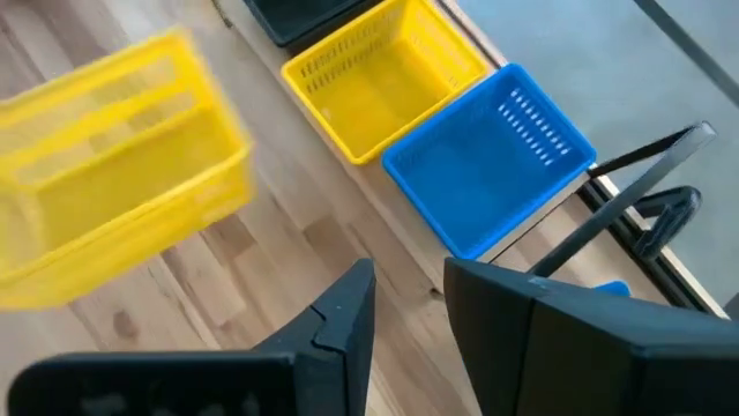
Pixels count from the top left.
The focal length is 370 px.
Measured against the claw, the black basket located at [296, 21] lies left.
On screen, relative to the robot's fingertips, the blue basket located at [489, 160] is higher.
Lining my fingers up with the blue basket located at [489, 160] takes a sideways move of 4.3 inches right.
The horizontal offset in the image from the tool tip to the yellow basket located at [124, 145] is 10.8 inches left.
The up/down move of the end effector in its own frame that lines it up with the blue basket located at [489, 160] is 1.3 inches down.
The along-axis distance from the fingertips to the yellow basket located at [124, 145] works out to 11.4 inches.
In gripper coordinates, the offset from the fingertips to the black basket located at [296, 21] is 4.1 inches left, 4.3 inches up and 15.3 inches forward.
